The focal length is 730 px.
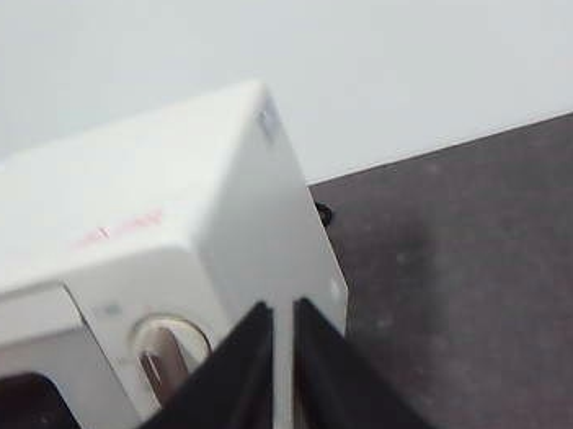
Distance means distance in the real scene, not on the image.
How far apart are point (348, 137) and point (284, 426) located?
1.528 ft

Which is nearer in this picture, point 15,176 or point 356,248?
point 15,176

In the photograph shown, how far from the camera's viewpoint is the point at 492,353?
0.487m

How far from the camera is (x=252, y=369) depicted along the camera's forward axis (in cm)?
9.7

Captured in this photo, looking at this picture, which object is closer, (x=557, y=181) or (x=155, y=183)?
(x=155, y=183)

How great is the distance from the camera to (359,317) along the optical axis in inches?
22.40

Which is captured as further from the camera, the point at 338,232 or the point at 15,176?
the point at 338,232

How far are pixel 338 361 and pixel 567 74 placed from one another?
2.285 feet

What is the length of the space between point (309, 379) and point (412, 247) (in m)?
0.543

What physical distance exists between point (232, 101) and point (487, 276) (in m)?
0.239

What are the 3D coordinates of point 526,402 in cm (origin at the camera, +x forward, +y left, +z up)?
(44.2, -13.9, -10.8)

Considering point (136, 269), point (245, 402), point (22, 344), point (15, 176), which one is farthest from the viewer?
point (15, 176)

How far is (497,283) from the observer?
1.798 feet

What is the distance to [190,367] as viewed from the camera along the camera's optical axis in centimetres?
33.3

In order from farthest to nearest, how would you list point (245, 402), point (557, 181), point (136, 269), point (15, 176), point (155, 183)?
point (557, 181) > point (15, 176) > point (155, 183) > point (136, 269) > point (245, 402)

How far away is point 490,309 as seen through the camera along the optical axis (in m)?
0.525

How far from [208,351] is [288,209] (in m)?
0.137

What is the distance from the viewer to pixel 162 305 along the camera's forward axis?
0.321 metres

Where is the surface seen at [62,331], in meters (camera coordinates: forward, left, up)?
(0.337, 0.101, -0.052)

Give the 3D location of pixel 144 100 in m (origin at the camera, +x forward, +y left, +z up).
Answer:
(0.779, 0.152, 0.122)

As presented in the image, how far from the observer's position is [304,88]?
0.754m

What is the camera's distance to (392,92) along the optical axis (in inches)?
29.42

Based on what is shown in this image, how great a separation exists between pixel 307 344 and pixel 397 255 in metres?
0.530
